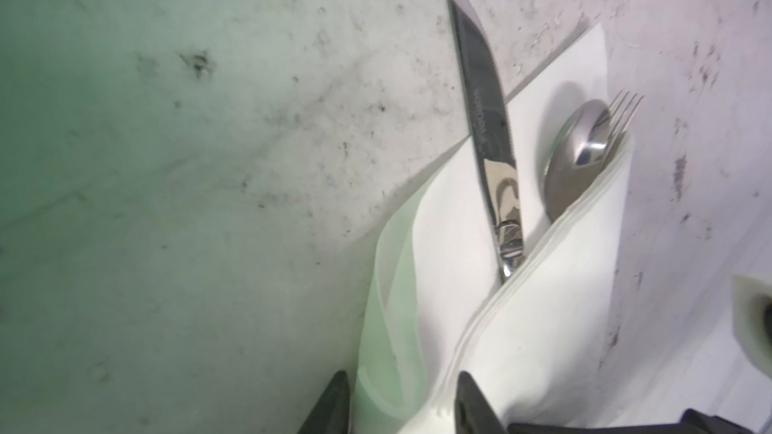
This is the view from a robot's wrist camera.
Starting from the middle of the photo, should the arm slide left or right to touch the paper napkin at pixel [557, 303]?
1) right 2) left
1)

Say someone nudges the fork at pixel [629, 103] straight toward the middle of the picture. Would it slide left or right?
1) left 2) right
1)

Annotating this image, I draw a line starting at the fork at pixel [629, 103] and ending at the gripper. Does it head right or left?
1) left 2) right
1)

